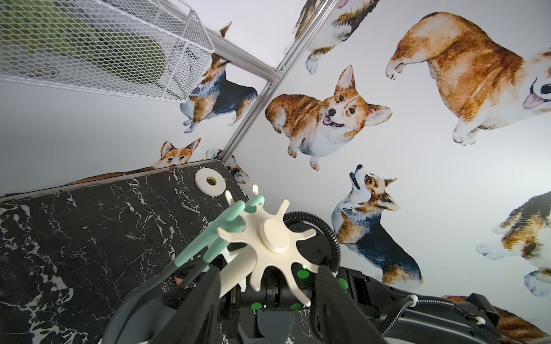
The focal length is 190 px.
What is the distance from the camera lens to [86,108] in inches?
14.27

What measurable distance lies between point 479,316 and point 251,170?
72.7 cm

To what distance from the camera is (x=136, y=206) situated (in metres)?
0.504

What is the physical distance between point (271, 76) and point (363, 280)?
0.609 metres

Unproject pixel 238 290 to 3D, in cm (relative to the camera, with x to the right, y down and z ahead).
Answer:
(-4.1, 14.9, 25.0)

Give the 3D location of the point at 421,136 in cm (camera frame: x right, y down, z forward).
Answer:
(44.3, -8.7, 56.0)

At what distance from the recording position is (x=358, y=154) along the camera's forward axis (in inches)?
25.59

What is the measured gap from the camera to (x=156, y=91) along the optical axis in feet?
1.004

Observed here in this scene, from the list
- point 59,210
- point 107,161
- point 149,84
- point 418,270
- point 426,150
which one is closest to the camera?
point 149,84

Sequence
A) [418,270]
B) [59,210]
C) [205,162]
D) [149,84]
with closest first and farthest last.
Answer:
[149,84] < [59,210] < [418,270] < [205,162]

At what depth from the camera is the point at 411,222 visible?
0.597m

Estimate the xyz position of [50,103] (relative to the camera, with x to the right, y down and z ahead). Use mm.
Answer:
(-363, -101, 319)

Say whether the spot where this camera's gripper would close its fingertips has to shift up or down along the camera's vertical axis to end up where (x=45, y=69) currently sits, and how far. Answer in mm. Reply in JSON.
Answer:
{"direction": "up", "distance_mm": 148}

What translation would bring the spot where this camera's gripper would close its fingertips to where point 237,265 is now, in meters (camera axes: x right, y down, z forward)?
(-0.028, 0.028, 0.071)

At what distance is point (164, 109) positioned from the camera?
19.51 inches

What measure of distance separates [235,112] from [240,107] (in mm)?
24

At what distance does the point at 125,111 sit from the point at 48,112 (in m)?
0.116

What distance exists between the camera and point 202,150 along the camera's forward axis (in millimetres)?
757

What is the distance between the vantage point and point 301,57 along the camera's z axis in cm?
69.4

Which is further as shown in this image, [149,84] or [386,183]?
[386,183]

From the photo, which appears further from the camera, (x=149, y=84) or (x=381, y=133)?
(x=381, y=133)

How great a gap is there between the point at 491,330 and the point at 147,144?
2.478ft

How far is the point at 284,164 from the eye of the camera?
783 millimetres

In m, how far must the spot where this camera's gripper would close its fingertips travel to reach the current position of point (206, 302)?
0.035

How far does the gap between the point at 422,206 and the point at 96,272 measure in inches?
32.57

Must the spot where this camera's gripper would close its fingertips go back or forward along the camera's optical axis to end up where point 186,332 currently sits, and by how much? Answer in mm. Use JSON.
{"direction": "back", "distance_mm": 38}

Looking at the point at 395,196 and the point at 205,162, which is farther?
the point at 205,162
